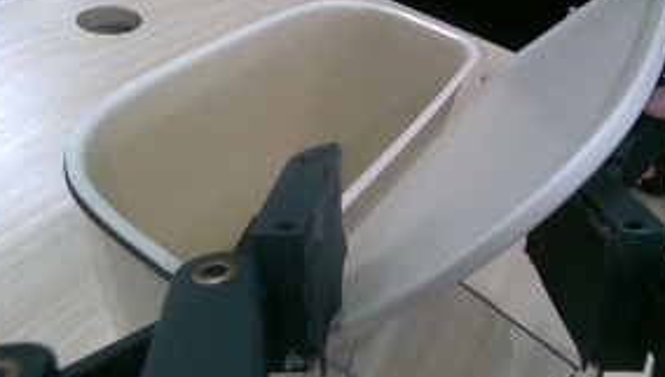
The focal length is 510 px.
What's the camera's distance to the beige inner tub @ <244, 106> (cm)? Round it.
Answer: 20 centimetres.
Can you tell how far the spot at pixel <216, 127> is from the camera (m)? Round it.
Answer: 0.19 metres.
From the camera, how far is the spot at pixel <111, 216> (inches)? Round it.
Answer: 5 inches.
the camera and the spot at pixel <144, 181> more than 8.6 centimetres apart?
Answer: Yes.
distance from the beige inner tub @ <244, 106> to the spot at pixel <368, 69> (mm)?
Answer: 64 millimetres.
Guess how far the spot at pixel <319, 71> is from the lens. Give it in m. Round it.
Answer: 0.23 metres.
